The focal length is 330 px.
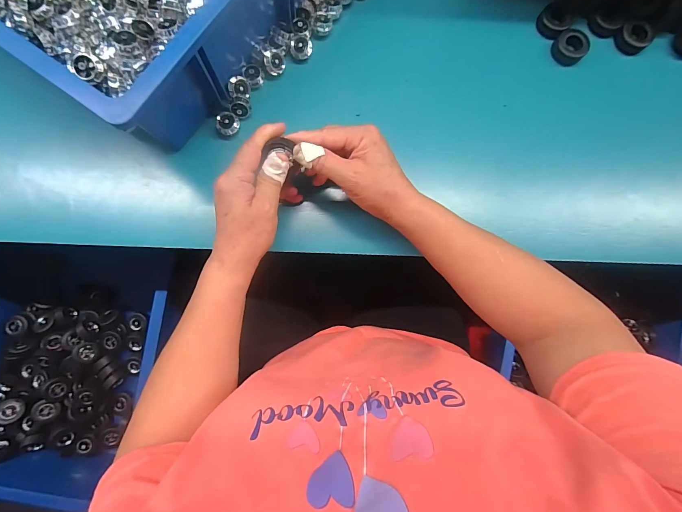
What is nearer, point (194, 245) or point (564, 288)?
point (564, 288)

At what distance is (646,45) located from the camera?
424 mm

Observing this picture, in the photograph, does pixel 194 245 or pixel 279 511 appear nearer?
pixel 279 511

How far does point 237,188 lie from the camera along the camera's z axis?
0.283 m

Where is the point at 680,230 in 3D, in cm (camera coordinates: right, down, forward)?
(38.1, -2.9, 37.5)

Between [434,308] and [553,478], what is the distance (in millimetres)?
380

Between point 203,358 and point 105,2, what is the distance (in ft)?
1.213

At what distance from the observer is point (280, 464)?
0.194 m

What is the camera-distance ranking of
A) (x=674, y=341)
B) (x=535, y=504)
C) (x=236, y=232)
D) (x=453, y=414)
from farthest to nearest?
(x=674, y=341) → (x=236, y=232) → (x=453, y=414) → (x=535, y=504)

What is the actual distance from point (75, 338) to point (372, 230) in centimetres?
52.9

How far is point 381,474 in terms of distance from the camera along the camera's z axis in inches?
7.19

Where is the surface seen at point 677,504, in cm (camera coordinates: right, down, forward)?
(16.0, 11.8, 16.1)

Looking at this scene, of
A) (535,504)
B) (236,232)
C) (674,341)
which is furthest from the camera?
(674,341)

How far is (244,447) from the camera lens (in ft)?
0.687

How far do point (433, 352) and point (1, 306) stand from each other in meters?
0.665

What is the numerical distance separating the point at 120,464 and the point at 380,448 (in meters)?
0.214

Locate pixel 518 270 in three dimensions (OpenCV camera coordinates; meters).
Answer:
(0.163, 0.013, 0.304)

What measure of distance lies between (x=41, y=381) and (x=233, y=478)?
540 millimetres

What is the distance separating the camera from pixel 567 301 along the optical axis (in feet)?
0.969

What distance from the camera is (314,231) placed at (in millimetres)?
372

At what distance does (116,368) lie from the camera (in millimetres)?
540

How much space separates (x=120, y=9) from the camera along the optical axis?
32.9cm
